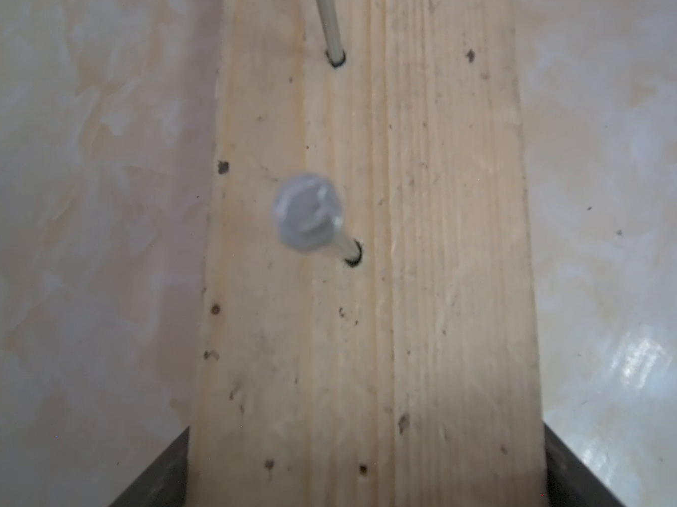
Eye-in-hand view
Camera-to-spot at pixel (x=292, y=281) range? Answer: 2.9 inches
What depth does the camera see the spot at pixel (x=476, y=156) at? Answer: 3.1 inches
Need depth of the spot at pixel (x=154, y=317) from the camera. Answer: 5.0 inches
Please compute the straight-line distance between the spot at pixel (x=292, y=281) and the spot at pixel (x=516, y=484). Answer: 2.3 inches
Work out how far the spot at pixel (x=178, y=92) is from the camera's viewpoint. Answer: 5.4 inches
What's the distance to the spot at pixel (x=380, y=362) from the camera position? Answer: 2.7 inches
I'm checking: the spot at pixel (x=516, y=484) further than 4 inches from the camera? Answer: No
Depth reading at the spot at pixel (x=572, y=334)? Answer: 4.3 inches
